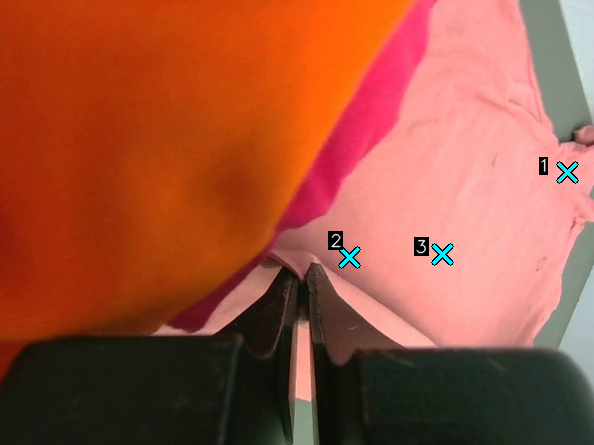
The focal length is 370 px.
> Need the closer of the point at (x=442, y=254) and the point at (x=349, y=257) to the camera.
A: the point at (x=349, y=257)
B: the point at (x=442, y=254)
A
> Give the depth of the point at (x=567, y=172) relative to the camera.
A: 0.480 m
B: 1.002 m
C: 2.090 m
A
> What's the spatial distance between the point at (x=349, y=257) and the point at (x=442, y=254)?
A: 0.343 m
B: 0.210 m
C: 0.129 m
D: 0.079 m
C
